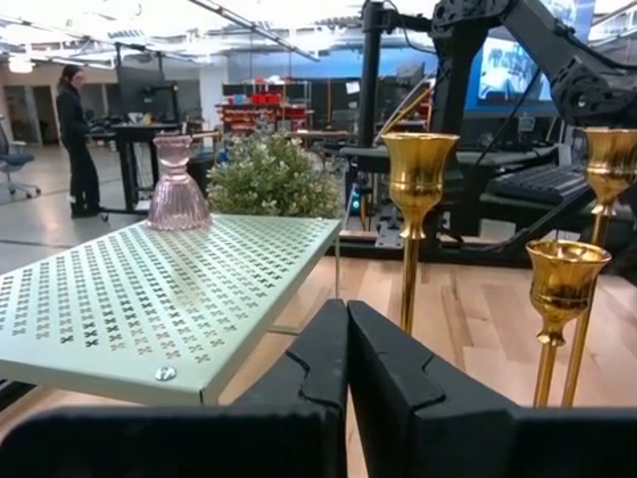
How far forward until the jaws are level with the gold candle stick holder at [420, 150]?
0.082 m
